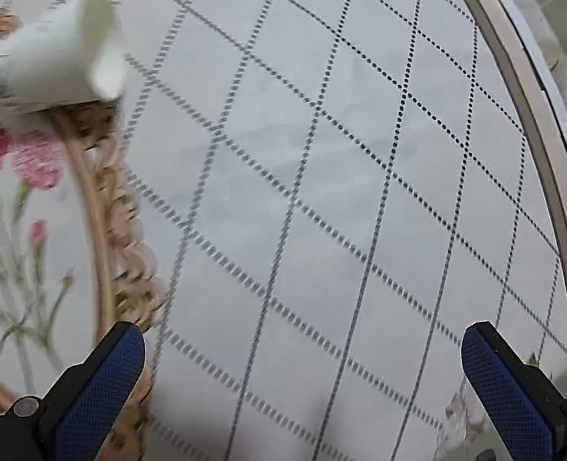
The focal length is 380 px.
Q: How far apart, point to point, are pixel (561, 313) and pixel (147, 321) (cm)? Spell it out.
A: Thirty-two centimetres
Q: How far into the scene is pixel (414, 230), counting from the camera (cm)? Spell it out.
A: Twenty-four centimetres
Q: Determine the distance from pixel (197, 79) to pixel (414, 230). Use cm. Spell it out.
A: Eighteen centimetres
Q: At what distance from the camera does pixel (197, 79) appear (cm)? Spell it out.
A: Twenty-three centimetres
